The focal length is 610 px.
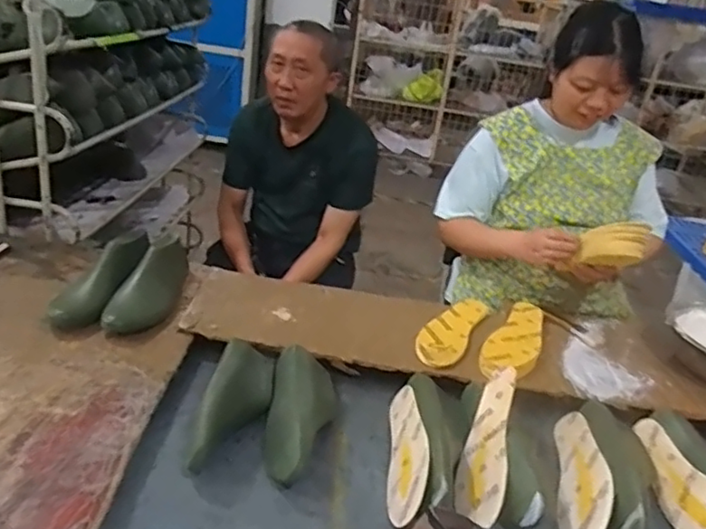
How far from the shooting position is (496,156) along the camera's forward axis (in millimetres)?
1346

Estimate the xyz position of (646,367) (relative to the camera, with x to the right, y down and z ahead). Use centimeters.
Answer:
(55.4, 19.4, 117.1)

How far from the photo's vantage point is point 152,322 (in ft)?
3.54

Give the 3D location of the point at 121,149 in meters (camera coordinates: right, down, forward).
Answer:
(-0.740, -0.369, 1.936)

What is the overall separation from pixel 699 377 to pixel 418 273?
1.84 m

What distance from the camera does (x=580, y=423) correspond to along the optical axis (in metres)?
1.02

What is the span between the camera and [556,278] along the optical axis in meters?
1.32

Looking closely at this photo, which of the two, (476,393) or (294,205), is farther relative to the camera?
(294,205)

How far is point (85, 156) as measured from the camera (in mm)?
1863

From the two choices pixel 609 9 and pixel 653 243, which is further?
pixel 653 243

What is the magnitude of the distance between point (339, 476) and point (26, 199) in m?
0.92

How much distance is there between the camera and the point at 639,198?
54.57 inches

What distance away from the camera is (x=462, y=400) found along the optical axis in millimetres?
1037

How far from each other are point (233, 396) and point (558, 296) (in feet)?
2.51

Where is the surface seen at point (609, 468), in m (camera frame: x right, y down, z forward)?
(0.366, 0.291, 0.888)

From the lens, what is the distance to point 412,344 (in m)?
1.12

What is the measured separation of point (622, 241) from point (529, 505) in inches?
19.97

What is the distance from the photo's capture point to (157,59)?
5.821 feet

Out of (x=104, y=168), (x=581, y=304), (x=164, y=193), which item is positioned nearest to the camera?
(x=581, y=304)

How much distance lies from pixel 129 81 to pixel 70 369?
980 mm

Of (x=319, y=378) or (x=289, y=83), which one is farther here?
(x=289, y=83)

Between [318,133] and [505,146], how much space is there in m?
0.48

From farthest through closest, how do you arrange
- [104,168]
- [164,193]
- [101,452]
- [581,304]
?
[164,193]
[104,168]
[581,304]
[101,452]
